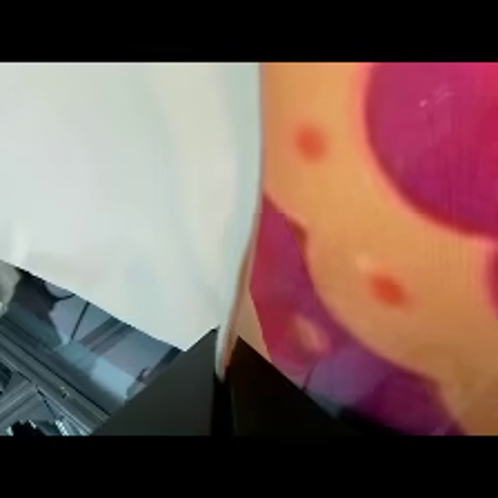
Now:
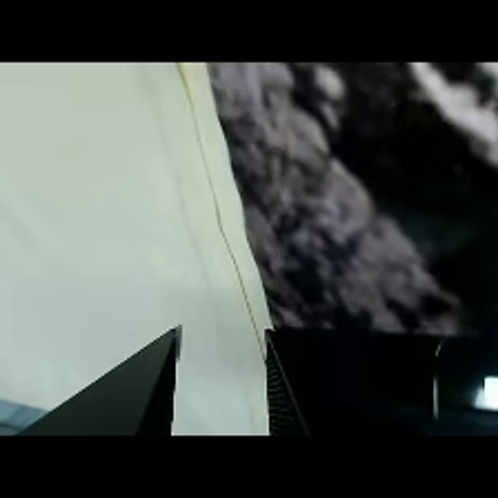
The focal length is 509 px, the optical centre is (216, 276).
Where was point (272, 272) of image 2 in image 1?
moved
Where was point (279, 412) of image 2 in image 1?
on the gripper
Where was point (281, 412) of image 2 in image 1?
on the gripper
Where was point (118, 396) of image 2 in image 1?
on the gripper
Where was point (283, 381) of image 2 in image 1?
on the gripper
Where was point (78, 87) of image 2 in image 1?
out of view
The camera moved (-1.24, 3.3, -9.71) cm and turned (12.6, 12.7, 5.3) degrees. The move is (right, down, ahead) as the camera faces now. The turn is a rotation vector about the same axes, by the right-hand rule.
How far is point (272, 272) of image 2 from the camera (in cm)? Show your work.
Same point in image 1: it moved, so can't triangulate
Depth ≈ 23.8 cm
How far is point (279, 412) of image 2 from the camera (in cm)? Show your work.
Same point in image 1: it moves with the camera, so can't triangulate
Depth ≈ 17.3 cm
